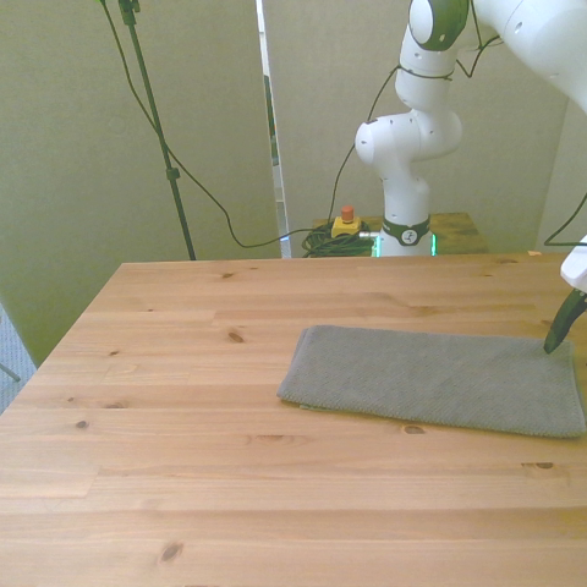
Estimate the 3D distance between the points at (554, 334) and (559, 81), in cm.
36.9
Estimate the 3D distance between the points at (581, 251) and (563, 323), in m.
0.103
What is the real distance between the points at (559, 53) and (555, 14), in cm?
4.9
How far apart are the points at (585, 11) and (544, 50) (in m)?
0.062
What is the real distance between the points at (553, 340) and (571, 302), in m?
0.058
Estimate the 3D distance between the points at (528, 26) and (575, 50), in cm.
7.2
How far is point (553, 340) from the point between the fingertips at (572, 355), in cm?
5.0
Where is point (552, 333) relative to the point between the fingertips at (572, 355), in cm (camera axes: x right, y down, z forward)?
-3.7, -3.2, -1.8
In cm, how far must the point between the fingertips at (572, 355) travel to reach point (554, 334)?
5.3
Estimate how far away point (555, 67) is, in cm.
67.8
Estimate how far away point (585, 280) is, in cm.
59.5
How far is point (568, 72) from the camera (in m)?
0.685
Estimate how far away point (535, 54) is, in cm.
67.1
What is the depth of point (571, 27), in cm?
63.7
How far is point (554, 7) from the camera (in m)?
0.634
